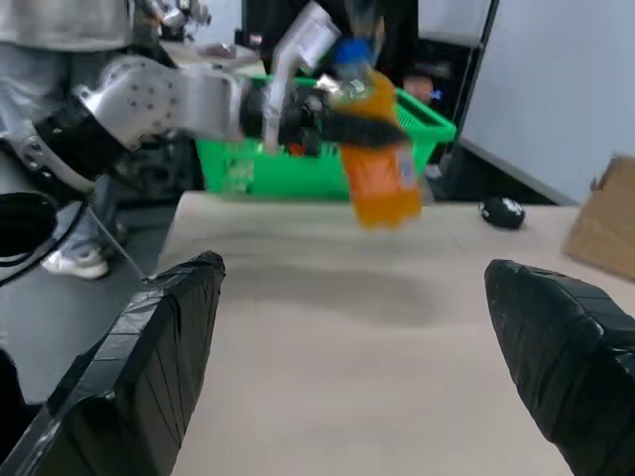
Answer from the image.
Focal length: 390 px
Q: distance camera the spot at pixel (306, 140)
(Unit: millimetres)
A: 343 millimetres
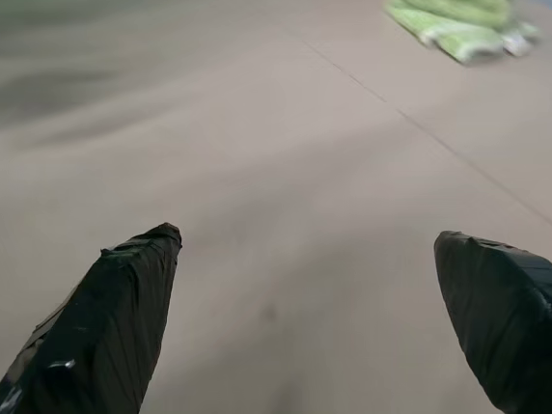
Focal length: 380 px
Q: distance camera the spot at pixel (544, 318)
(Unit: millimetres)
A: 62 millimetres
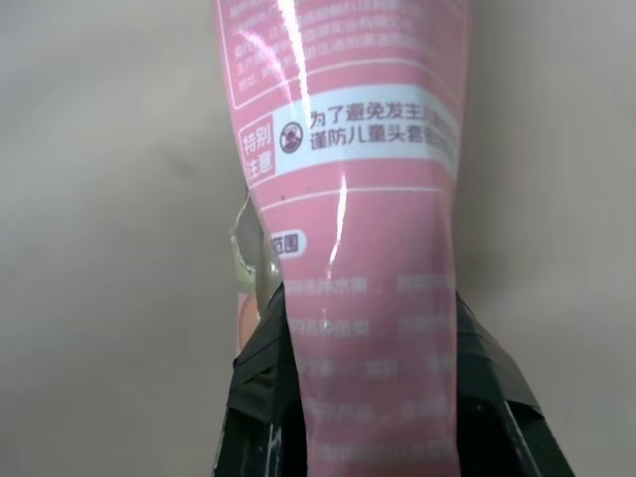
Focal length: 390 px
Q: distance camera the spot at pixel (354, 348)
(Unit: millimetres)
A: 56 millimetres
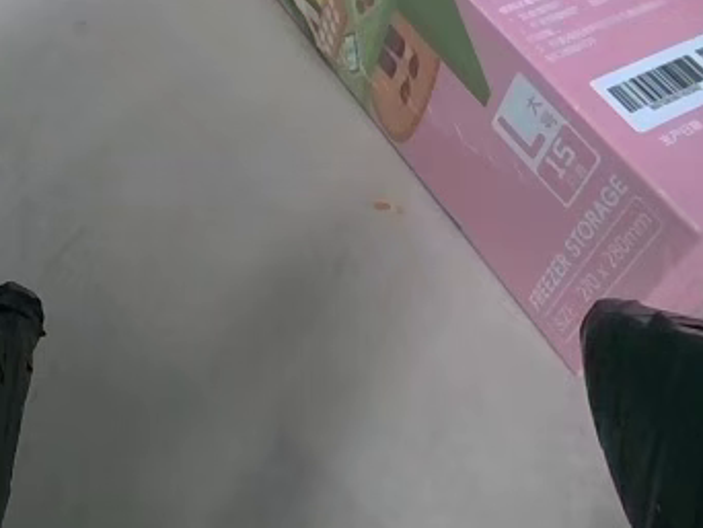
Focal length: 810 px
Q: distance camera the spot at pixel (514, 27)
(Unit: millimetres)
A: 164 millimetres
